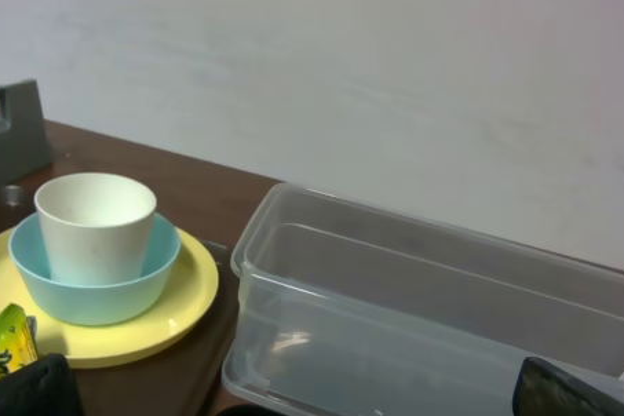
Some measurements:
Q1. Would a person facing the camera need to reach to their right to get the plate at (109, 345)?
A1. Yes

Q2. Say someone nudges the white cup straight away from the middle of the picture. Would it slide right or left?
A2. Left

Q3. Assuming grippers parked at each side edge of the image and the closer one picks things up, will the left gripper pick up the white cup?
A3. Yes

